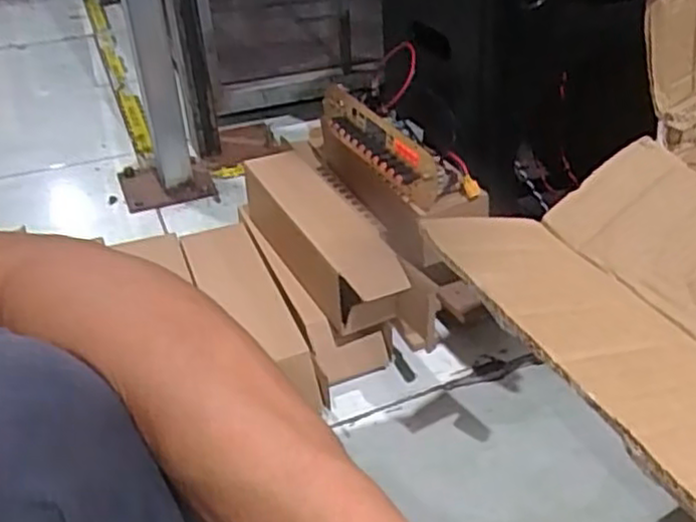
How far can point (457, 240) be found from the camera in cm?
45.9

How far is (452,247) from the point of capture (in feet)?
1.484

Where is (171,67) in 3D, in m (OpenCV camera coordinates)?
(-0.295, -0.326, 1.262)

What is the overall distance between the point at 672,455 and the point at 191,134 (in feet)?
3.776

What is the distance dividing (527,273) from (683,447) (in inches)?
6.02

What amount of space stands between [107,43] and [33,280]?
5.638 feet

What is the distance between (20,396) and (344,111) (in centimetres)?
77.0

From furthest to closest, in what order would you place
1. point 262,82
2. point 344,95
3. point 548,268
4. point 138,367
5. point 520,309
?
point 262,82, point 344,95, point 548,268, point 520,309, point 138,367

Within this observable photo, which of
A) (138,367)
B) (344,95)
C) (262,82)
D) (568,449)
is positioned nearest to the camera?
(138,367)

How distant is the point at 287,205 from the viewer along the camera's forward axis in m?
0.929

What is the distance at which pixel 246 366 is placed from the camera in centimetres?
24.6

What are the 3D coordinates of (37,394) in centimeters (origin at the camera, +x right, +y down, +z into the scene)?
(-8.9, 3.8, 22.2)

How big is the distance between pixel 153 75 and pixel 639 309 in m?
1.034

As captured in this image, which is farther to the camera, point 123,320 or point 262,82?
point 262,82

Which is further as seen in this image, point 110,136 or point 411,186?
point 110,136

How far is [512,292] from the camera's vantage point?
16.07 inches

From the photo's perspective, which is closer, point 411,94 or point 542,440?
point 542,440

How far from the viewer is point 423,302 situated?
817 millimetres

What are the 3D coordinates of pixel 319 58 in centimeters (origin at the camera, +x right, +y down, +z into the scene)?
(-5.7, -41.6, 151.4)

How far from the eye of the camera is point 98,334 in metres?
0.254

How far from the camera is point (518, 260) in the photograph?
1.484 ft

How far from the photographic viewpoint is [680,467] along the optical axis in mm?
294

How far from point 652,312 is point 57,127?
137.5 centimetres
